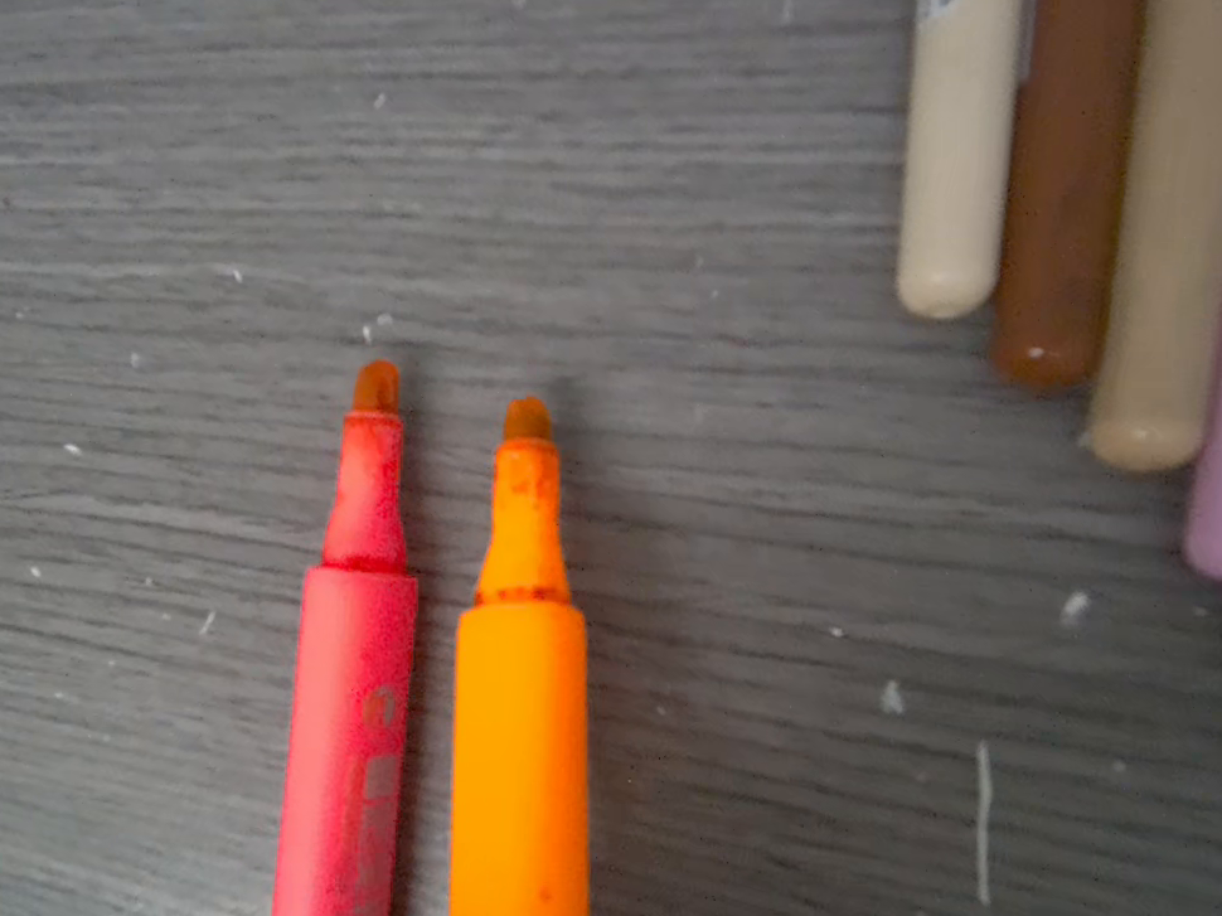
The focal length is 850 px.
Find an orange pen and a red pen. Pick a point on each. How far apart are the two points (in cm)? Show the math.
Orange pen: at (520, 837), depth ≈ 8.5 cm
Red pen: at (360, 590), depth ≈ 10.6 cm
Gap in the image plane ≈ 3.0 cm
Depth gap = 10.6 - 8.5 = 2.1 cm
Straight-line distance = √(gap in the image plane² + depth gap²) = √(3.0² + 2.1²) = 3.7 cm
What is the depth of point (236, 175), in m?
0.129
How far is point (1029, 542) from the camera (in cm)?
9.5
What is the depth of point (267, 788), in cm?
12.4
